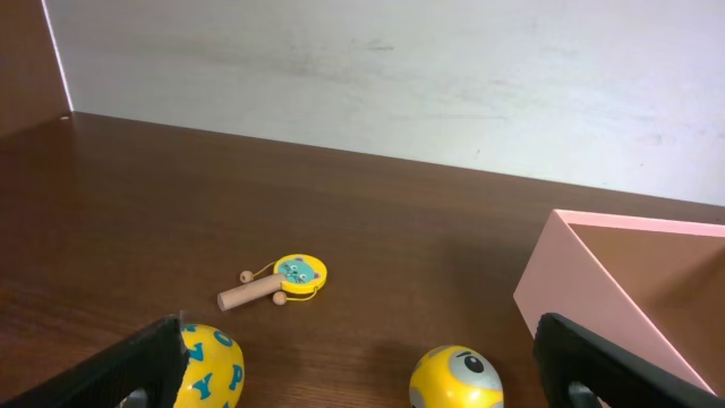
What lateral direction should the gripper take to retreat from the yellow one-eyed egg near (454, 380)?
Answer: left
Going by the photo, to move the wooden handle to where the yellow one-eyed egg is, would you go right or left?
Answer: right
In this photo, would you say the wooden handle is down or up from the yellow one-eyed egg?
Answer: up
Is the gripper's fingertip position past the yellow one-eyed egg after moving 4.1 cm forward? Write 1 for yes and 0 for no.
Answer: 0
